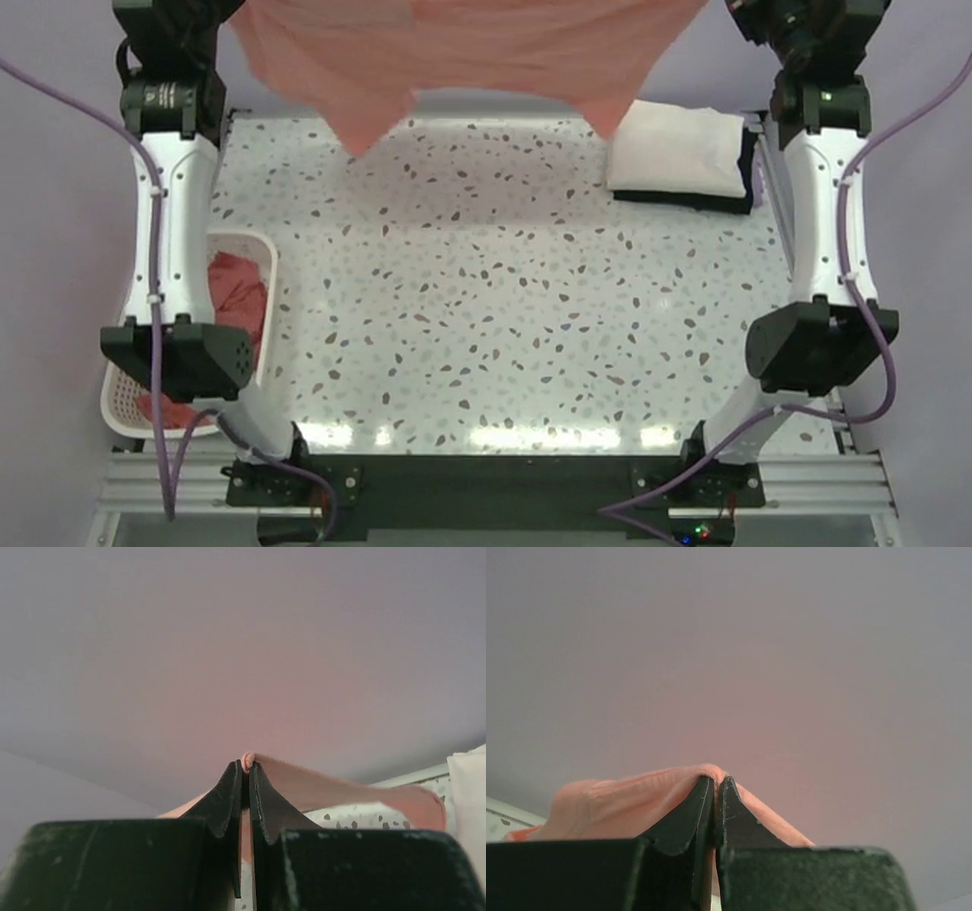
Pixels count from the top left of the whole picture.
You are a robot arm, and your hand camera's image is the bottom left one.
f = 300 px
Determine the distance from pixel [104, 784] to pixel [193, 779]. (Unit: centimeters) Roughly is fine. 32
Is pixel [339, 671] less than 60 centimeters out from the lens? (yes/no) Yes.
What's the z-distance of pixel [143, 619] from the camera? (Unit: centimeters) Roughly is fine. 38
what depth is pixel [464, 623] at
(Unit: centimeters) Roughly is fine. 32
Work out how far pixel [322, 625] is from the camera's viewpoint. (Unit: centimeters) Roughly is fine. 35
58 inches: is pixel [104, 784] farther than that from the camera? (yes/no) No.
